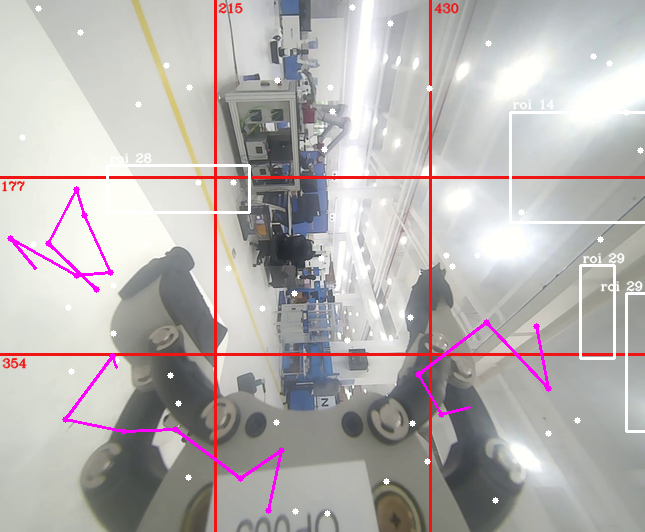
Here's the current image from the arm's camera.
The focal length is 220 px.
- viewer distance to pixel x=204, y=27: 230 cm
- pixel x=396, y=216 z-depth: 699 cm
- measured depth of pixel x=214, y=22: 255 cm
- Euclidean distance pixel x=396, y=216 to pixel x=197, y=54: 616 cm
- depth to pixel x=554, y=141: 341 cm
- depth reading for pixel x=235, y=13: 316 cm
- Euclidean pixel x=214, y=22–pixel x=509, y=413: 849 cm
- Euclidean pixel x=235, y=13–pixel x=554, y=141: 504 cm
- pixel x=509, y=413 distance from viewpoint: 496 cm
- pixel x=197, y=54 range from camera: 216 cm
